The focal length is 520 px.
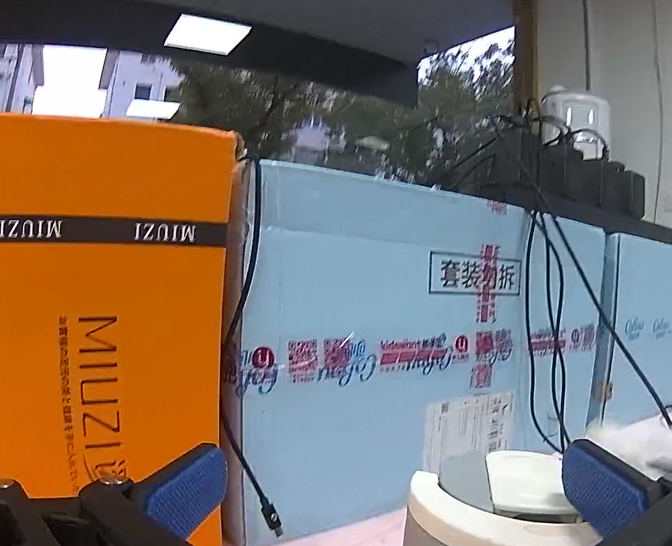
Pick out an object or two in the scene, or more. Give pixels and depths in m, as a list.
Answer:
- orange MIUZI box [64, 323]: 0.271 m

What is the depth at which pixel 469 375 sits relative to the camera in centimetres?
49.4

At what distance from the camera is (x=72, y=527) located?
3.35 inches

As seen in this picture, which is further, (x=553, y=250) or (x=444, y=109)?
(x=444, y=109)

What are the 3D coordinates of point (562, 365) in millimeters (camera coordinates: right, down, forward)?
(274, 109, 586)

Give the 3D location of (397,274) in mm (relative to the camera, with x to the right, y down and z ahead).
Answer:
(52, 1, 438)

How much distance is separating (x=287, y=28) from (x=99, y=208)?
4.081 m

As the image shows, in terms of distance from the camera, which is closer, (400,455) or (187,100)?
(400,455)

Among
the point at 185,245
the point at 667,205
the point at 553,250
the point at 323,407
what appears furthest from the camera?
the point at 667,205

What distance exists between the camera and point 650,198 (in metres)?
2.360

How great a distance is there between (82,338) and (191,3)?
3.870 m

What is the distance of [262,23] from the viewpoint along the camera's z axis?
378.4cm

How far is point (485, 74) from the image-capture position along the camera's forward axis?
347.0 cm

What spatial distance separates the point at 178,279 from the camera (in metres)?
0.307

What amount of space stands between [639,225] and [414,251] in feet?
1.563

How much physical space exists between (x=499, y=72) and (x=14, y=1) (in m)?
3.503

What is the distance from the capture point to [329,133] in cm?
404.5

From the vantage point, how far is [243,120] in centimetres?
399.7
